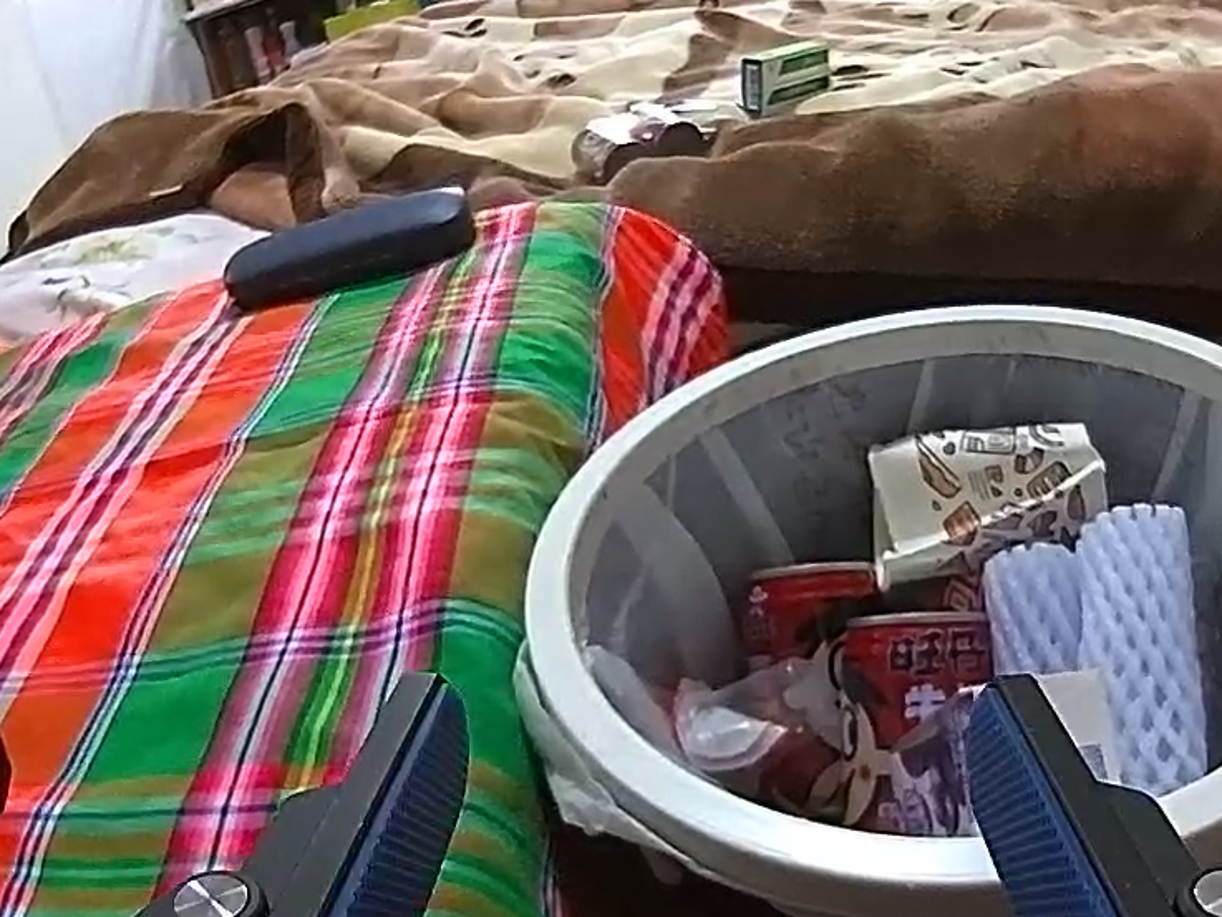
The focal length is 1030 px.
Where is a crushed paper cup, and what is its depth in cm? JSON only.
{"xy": [957, 499], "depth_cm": 34.8}
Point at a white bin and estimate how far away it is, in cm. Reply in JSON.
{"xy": [735, 476], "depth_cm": 36.2}
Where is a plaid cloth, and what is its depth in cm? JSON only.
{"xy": [173, 536], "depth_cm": 33.4}
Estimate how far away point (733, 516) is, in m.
0.365
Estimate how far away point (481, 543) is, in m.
0.298
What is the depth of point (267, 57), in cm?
243.8
